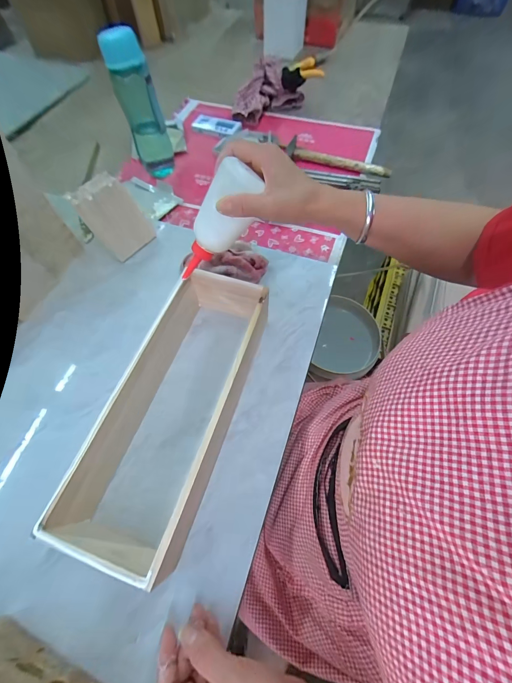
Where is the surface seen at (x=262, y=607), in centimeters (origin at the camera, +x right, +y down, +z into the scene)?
(0.9, 35.1, 37.5)

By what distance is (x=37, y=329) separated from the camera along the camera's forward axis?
0.47 metres

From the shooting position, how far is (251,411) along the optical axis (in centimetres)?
39.3

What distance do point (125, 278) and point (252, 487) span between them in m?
0.41

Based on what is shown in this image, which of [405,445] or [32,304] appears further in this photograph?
[32,304]

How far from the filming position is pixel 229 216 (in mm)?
324

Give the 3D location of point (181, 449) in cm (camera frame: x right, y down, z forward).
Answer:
(-9.7, 14.2, 37.4)

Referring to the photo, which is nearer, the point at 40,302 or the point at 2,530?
the point at 2,530

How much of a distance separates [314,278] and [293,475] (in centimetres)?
32.4

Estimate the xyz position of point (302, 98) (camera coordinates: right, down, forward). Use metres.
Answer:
(0.135, -0.701, 0.819)

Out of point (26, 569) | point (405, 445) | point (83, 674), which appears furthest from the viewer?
point (26, 569)

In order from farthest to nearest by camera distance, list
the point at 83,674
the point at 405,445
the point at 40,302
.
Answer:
the point at 40,302 → the point at 83,674 → the point at 405,445

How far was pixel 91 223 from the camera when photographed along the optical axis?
0.48m

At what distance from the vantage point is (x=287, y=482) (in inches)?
15.26

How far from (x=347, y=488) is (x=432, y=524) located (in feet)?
0.36

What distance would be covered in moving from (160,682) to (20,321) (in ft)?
1.66

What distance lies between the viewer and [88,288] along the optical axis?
0.51 meters

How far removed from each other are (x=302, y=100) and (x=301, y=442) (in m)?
0.95

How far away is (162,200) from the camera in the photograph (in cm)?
63.7

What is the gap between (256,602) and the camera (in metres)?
0.38

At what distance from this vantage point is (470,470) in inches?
6.03

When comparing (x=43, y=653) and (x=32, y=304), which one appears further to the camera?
(x=32, y=304)

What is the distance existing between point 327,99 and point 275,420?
0.97 m
